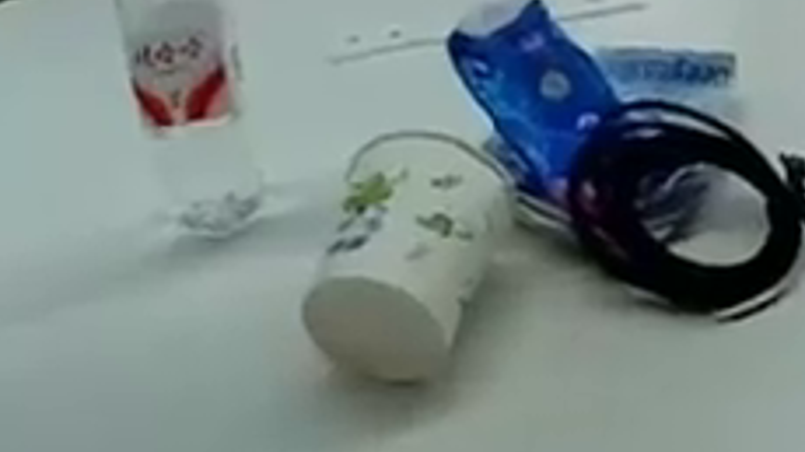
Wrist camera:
Trimming the image upward from its lower edge, which of the blue packet at (544, 92) or the paper cup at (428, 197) is the last to be trimmed off? -> The blue packet.
To tow the blue packet at (544, 92) toward the nearer side edge of the picture, do you pull it left? -> No.
If the image is revealed gradually from the bottom up, which of the blue packet at (544, 92) or the paper cup appears last? -> The blue packet.
If I flick the blue packet at (544, 92) sideways toward whichever left-or-right border of the image is farthest, does it go left or right? -> Left.
